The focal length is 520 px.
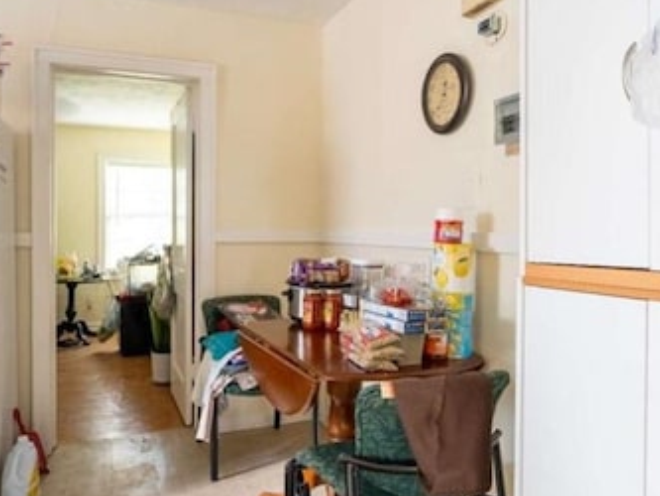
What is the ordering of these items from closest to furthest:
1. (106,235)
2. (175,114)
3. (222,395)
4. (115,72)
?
(222,395)
(115,72)
(175,114)
(106,235)

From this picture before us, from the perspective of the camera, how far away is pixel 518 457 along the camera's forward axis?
1.30 meters

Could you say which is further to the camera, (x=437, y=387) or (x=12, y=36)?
(x=12, y=36)

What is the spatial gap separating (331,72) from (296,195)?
812mm

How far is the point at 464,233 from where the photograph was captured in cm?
194

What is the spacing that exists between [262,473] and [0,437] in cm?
123

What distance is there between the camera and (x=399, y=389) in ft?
4.57

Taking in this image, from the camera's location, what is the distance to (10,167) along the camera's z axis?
2.64 metres

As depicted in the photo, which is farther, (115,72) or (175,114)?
(175,114)

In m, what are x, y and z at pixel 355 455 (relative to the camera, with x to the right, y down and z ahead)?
(0.07, 0.59, 1.56)

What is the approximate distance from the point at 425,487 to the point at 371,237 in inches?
57.7

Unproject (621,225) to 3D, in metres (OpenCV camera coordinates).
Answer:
(0.56, -0.05, 1.04)

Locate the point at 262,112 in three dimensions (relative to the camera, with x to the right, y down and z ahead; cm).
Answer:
(-44, -87, 321)

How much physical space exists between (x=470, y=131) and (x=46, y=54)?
90.1 inches

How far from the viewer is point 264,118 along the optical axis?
3221 mm

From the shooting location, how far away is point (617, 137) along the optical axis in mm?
1025

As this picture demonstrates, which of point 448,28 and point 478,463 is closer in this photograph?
point 478,463

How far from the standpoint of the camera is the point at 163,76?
2.98 metres

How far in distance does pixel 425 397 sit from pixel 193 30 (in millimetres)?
2582

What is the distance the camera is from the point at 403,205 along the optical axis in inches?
97.6

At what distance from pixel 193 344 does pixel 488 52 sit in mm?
2287

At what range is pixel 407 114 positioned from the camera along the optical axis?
7.99ft

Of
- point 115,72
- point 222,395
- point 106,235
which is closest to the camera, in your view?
point 222,395
